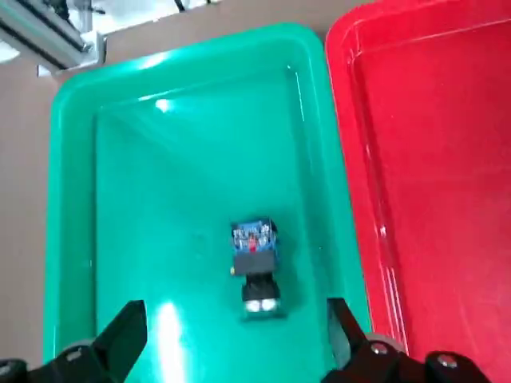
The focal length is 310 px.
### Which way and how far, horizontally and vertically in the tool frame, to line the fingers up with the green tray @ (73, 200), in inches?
left: 6.5 inches, up: 1.2 inches

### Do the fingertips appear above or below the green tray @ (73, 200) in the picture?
below

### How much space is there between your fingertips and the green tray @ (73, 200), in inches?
8.5 inches

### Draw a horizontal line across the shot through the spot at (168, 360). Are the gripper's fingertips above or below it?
above

